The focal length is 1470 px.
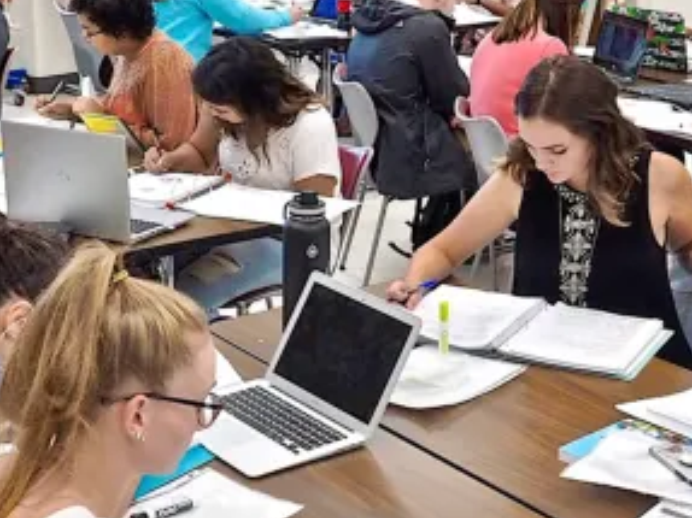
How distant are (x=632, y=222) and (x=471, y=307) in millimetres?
411

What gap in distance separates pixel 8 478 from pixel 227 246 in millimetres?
2298

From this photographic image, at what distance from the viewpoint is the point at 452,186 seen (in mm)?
5018

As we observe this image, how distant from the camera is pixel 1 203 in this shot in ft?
11.6

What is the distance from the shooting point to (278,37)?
6164mm

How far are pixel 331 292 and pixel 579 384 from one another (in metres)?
0.45

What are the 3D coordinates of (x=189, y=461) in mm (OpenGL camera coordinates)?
(-231, -298, -2155)

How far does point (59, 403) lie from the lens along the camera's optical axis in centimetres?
149

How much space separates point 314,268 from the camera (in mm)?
2779

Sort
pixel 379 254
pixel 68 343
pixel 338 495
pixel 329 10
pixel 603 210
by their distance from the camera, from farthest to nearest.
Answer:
pixel 329 10 → pixel 379 254 → pixel 603 210 → pixel 338 495 → pixel 68 343

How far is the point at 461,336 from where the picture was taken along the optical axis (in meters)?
2.63

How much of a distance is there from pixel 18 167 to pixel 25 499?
194 centimetres

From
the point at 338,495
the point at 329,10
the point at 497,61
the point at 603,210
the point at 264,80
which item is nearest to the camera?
the point at 338,495

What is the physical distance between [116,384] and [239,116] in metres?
2.19

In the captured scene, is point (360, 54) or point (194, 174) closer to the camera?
point (194, 174)

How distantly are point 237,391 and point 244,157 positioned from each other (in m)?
1.46

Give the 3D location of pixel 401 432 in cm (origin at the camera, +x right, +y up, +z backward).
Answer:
(8, -27, -229)

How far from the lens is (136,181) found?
374cm

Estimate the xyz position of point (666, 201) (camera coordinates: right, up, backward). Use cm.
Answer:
(63, 11, -296)

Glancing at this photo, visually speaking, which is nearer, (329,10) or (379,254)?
(379,254)

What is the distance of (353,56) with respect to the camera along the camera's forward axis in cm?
515

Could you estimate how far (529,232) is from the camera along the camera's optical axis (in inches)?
121

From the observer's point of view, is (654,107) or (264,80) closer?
(264,80)
